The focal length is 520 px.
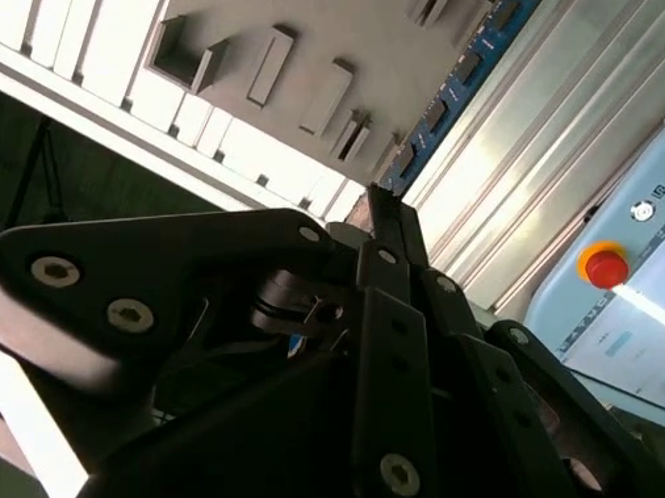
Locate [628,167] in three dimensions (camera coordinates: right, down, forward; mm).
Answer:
(233, -64, 401)

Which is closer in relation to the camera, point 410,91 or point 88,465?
point 88,465

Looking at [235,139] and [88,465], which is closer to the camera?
[88,465]

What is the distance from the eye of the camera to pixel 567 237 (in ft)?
1.417

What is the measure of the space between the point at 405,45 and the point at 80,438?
352mm

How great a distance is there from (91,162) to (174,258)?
4.431 feet

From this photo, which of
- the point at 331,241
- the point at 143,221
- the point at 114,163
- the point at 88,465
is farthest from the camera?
the point at 114,163

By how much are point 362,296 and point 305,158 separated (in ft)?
1.079

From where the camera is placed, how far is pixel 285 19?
0.363 meters

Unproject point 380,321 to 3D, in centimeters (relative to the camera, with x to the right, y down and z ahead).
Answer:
(0.9, 1.3, 9.3)

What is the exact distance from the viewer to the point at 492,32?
0.168 metres

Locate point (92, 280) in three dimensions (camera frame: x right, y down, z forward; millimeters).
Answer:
(-34, 5, 75)

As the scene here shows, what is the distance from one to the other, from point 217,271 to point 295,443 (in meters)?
0.037

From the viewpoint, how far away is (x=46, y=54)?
1.296 feet

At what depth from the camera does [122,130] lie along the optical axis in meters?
0.421

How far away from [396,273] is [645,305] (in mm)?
396

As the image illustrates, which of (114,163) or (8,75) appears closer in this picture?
(8,75)

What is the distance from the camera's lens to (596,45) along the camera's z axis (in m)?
0.361

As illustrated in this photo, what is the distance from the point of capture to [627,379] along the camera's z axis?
463 mm

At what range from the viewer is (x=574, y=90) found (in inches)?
14.81

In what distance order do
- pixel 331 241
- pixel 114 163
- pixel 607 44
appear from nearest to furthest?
pixel 331 241, pixel 607 44, pixel 114 163

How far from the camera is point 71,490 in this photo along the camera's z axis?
0.214 ft
